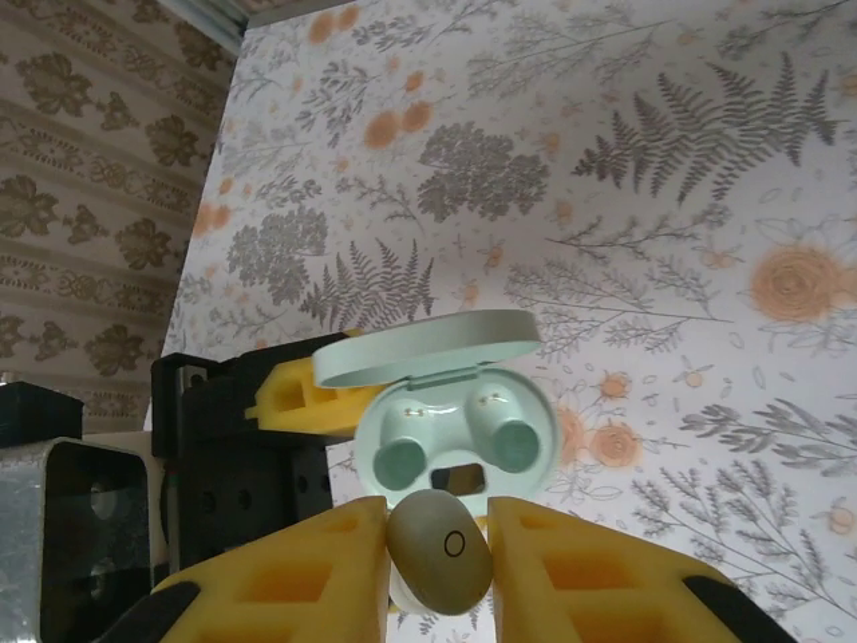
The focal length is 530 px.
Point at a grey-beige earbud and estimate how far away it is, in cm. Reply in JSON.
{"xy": [439, 549], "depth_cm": 8.3}
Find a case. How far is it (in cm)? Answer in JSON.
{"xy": [462, 436], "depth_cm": 14.6}
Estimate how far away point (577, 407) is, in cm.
35.7
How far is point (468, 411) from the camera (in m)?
0.148
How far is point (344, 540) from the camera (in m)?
0.074
